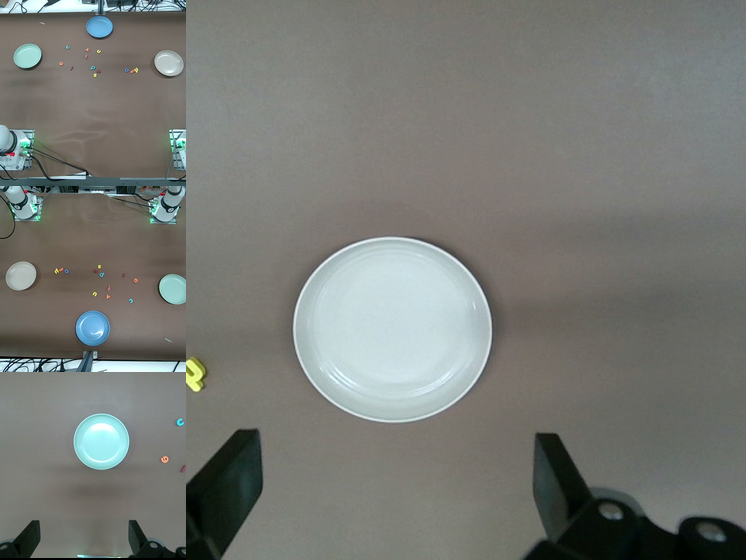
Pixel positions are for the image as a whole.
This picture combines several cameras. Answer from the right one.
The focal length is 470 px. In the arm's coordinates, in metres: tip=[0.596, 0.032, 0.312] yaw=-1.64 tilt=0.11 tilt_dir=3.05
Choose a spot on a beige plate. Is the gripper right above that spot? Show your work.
Beige plate: at (392, 329)
Going straight down, the gripper lands at: (419, 263)
Offset right in the image ≈ -0.028 m
Offset up in the image ≈ -0.069 m
Image right, in the arm's axes = (cos(yaw), sin(yaw)) = (cos(-1.64), sin(-1.64)) = (-0.069, -0.998)
Image up, in the arm's axes = (-sin(yaw), cos(yaw)) = (0.998, -0.069)
Move = offset right · image right + offset up · image up = -0.028 · (-0.069, -0.998) + (-0.069) · (0.998, -0.069) = (-0.067, 0.033) m
Goal = tip + move = (0.596, 0.032) + (-0.067, 0.033) = (0.529, 0.065) m
Length of the move = √((-0.067)² + 0.033²) = 0.075 m
Lined up (within 0.02 m)? 0.075 ≥ 0.02, so no
